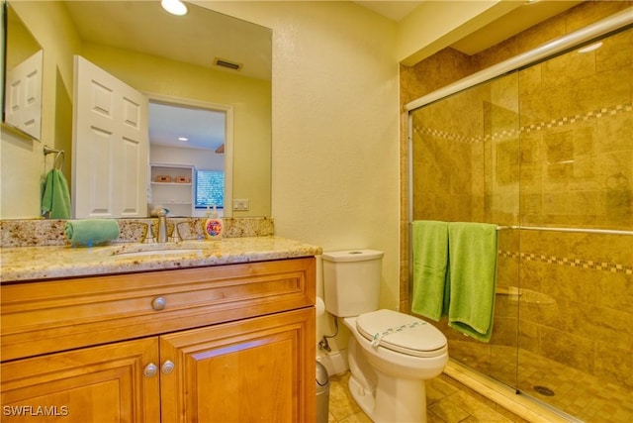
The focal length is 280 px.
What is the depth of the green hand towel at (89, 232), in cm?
99.4
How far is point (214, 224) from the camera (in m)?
1.296
